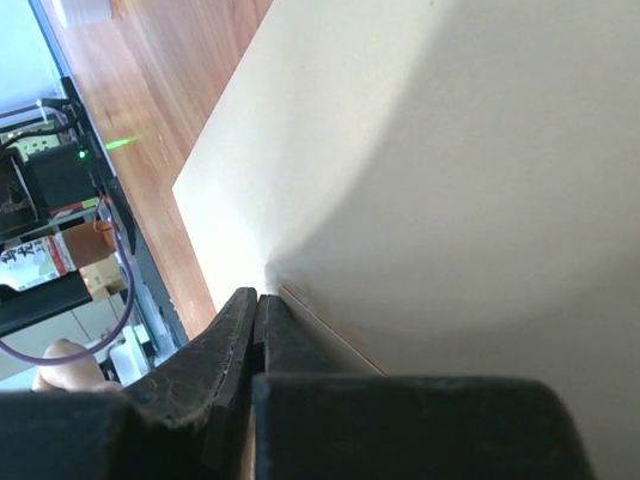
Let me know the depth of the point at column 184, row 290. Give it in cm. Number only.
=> 34.2
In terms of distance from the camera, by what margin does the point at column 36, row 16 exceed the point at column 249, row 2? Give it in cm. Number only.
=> 50.3
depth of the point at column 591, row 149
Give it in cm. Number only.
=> 4.9
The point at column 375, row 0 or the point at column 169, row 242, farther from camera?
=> point at column 169, row 242
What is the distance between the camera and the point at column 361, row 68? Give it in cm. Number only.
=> 7.6
